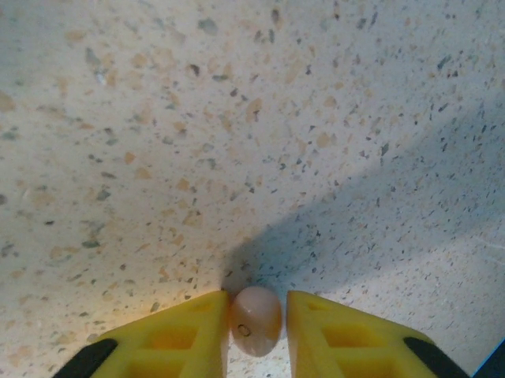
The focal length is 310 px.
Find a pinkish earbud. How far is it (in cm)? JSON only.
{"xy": [256, 321], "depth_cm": 8.5}
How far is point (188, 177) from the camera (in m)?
0.07
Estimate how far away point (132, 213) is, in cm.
6.7
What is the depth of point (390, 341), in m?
0.06
